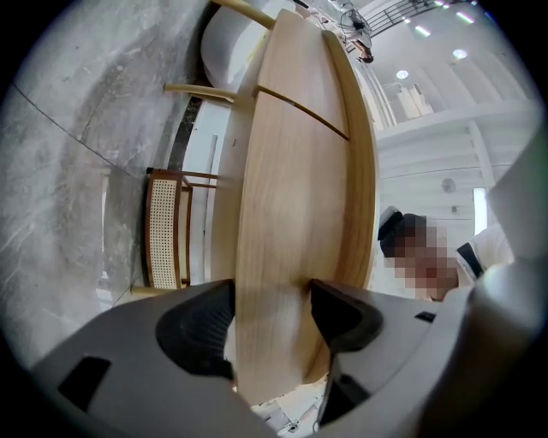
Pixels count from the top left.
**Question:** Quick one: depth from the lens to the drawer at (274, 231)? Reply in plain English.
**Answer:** The distance between the camera and the drawer at (274, 231) comes out to 78 millimetres.

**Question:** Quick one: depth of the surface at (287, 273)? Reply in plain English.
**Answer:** The distance between the camera and the surface at (287, 273) comes out to 82 millimetres.

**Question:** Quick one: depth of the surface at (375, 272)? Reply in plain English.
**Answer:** The distance between the camera and the surface at (375, 272) comes out to 1912 millimetres.

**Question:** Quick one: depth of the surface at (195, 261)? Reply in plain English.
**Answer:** The distance between the camera and the surface at (195, 261) comes out to 788 millimetres.

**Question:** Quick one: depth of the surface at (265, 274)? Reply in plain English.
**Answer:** The distance between the camera and the surface at (265, 274) comes out to 76 millimetres.

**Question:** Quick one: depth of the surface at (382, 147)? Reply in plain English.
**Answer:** The distance between the camera and the surface at (382, 147) comes out to 1856 millimetres.

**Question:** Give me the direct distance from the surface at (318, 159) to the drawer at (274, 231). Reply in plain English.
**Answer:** The drawer at (274, 231) lies at a distance from the surface at (318, 159) of about 64 millimetres.

